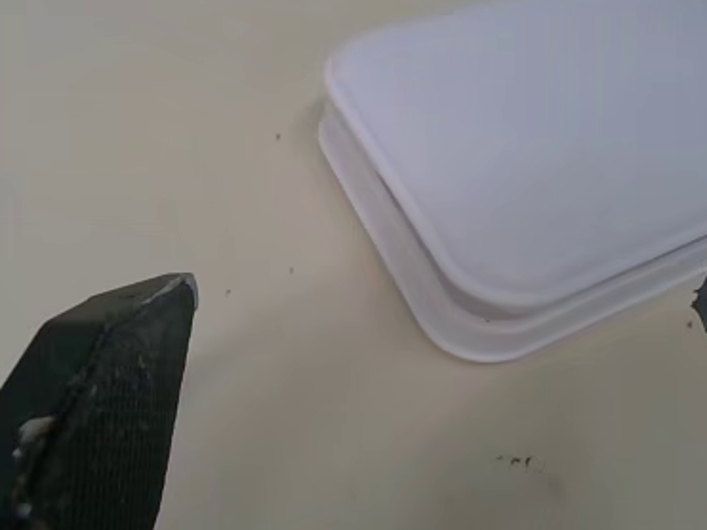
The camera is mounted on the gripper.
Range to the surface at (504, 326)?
It's about 15.3 centimeters away.
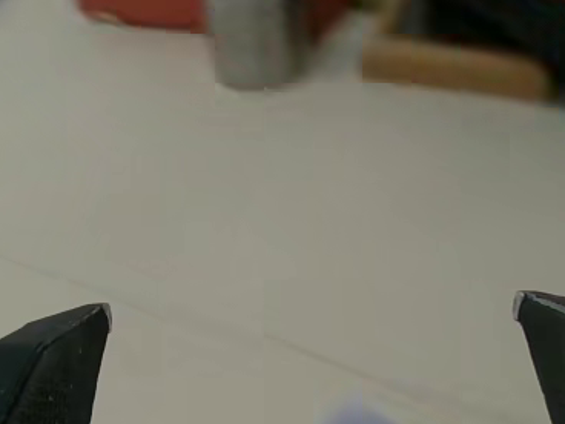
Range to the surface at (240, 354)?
It's about 24.4 centimeters away.
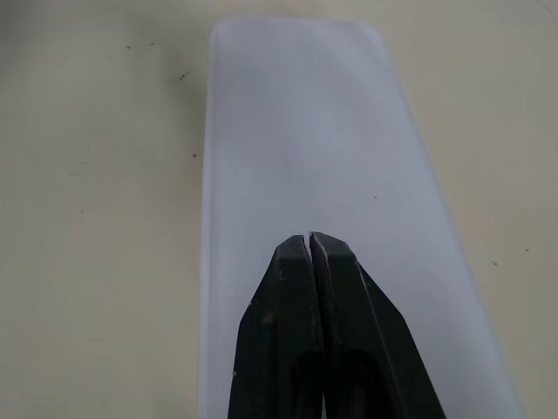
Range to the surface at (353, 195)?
It's about 11.5 centimeters away.
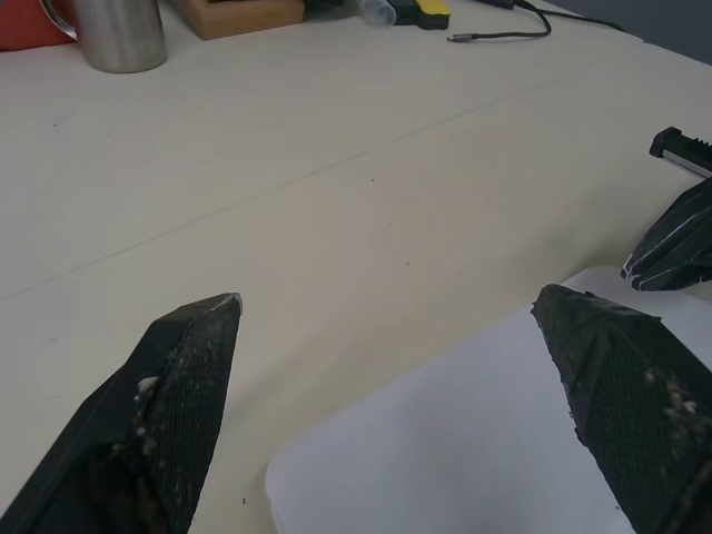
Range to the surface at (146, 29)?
It's about 36.3 centimeters away.
